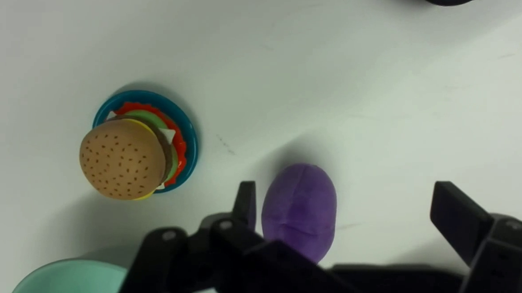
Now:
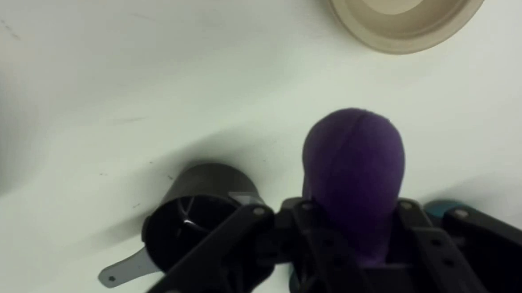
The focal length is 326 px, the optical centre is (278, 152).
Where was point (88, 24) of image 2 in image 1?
[308, 134]
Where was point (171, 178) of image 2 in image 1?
hidden
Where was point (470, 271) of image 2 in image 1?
on the gripper
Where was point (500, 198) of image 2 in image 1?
out of view
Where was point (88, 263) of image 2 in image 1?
out of view
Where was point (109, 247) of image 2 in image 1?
out of view
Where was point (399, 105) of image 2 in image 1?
out of view
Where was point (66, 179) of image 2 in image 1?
out of view
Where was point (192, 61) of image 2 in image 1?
[419, 159]
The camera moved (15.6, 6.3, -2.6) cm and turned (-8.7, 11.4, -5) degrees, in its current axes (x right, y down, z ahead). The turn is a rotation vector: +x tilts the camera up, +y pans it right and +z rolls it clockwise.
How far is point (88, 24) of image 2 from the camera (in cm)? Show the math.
Same point in image 1: (308, 134)
Lens distortion: small
Corrected for the turn = (308, 134) rotated by (8.7, -11.4, 5) degrees = (247, 83)
Parallax in x = 247 - 88 = 159 px
Pixels from centre = 247 - 278 = -31 px
Depth = (focal length × move right - pixels from centre × move ahead) / parallax = (326 × 15.6 - (-31) × (-2.6)) / 159 = (5085.6 - 80.6) / 159 = 5005 / 159 = 31.5 cm
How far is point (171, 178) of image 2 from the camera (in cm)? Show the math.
Same point in image 1: hidden, so can't triangulate
Depth by eye ≈ 39.1 cm
